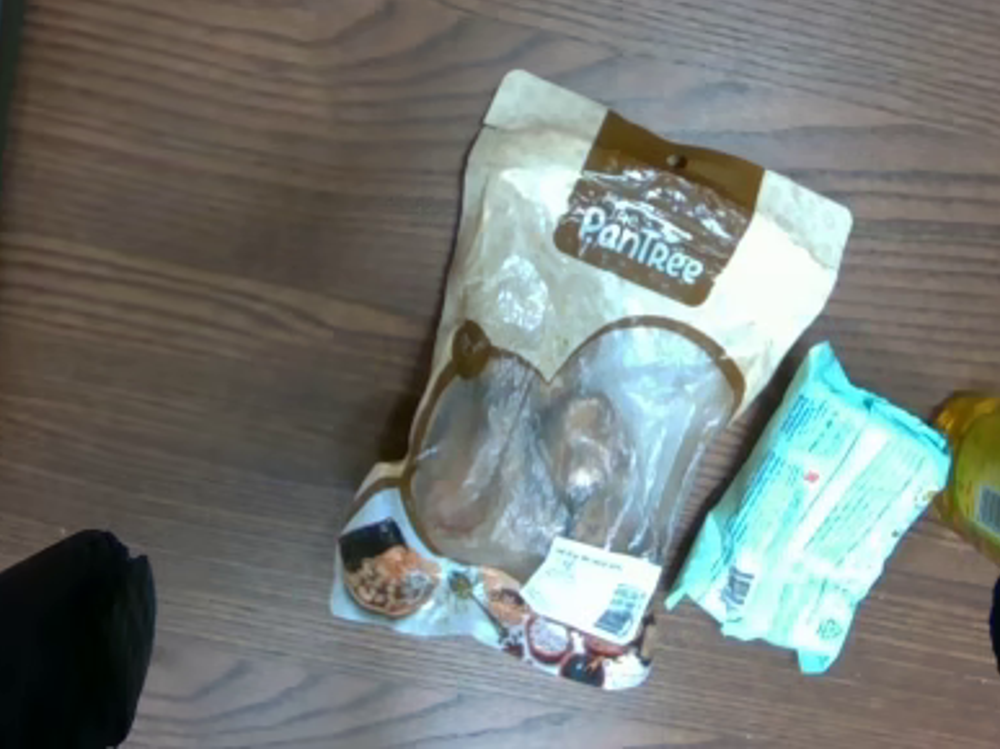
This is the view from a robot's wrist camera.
Where should a robot be, right or left of the teal packet located at x=835, y=486, to pull it away from the side edge of the picture it's nearest?
=> Left
Which edge of the photo, right or left, is the teal packet located at x=835, y=486 farther from?
=> Left
